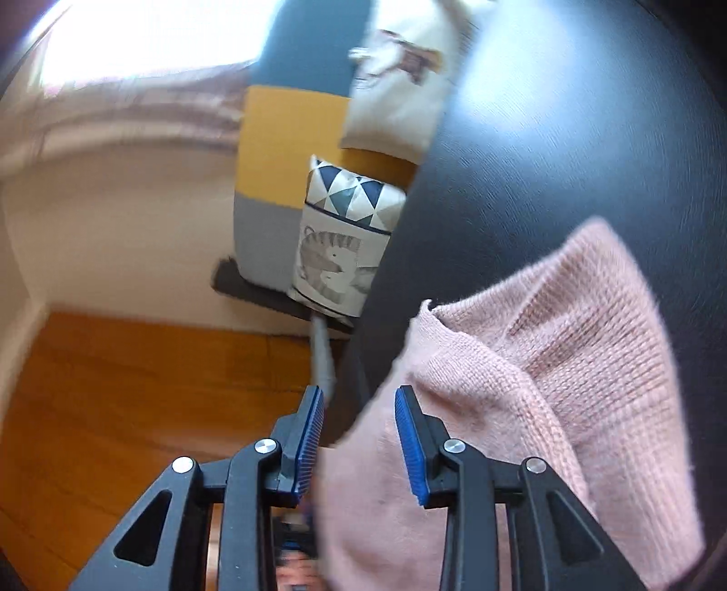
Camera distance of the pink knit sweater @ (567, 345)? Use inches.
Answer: 3.9 in
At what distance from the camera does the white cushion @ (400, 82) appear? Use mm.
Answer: 438 mm
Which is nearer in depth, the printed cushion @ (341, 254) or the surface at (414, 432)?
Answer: the surface at (414, 432)
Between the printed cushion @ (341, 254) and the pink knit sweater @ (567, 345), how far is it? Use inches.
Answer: 28.9 in
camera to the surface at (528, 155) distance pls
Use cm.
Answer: 12.2 cm
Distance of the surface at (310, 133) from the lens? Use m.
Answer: 0.662 m
